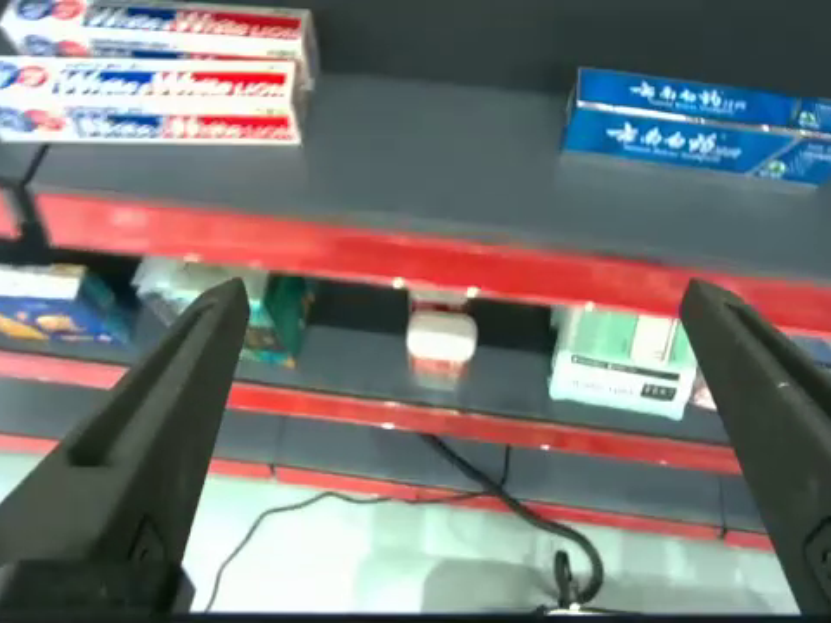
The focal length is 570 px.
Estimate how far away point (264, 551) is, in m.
1.140
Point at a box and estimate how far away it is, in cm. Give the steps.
Location: (747, 132)
Endpoints: (708, 168), (718, 86)
Size in pixels = √((718 − 708)² + (168 − 86)²) = 83 px
Actual size ≈ 5.3 cm
Distance = focal length × actual size ÷ size in pixels = 570 × 5.3 ÷ 83 = 36.4 cm
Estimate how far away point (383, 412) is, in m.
0.748
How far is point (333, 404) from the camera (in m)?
0.749
